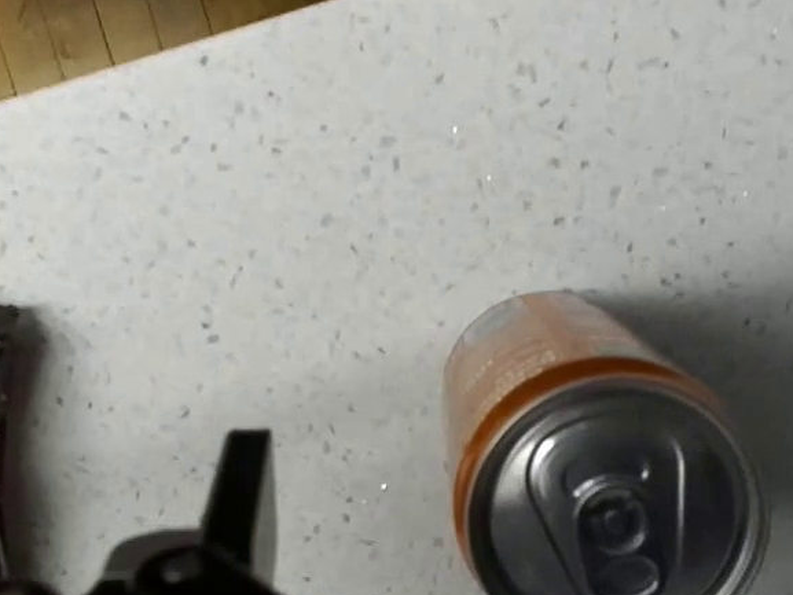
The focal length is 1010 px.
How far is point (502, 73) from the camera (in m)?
0.27
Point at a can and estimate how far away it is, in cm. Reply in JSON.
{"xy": [605, 489], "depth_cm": 17.3}
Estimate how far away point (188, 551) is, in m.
0.12
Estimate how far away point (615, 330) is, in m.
0.21
